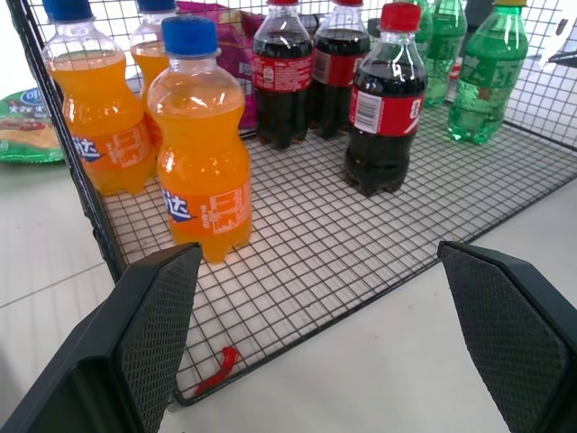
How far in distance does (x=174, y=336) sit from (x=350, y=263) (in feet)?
0.65

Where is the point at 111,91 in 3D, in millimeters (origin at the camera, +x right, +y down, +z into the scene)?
(-135, -98, 268)

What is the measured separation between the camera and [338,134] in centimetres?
42.2

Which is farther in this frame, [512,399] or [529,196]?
[529,196]

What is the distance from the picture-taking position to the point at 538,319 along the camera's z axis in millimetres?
64

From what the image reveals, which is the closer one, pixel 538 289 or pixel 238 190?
pixel 538 289

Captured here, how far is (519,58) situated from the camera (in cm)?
34.9

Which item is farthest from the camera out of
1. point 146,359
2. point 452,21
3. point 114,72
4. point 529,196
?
point 452,21

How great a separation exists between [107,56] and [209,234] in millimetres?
153

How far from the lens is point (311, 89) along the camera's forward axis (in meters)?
0.38

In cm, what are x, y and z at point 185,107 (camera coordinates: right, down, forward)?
(-5.6, -6.1, 19.2)

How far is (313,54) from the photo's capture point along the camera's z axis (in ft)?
1.12

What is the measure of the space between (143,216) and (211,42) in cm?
16.9

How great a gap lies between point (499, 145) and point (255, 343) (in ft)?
1.22

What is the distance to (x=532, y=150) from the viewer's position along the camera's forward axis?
0.41 meters

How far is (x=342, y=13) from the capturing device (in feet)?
1.11

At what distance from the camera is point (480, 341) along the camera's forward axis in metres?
0.08

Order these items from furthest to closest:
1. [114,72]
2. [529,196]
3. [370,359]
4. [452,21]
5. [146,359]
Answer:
[452,21] → [529,196] → [114,72] → [370,359] → [146,359]

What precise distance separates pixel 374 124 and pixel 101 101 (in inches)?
8.37

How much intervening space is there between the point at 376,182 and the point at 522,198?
0.14 metres

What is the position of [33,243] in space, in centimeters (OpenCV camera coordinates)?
(-20.3, 1.9, 28.0)

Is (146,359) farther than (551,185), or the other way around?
(551,185)

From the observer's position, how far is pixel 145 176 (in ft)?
1.06
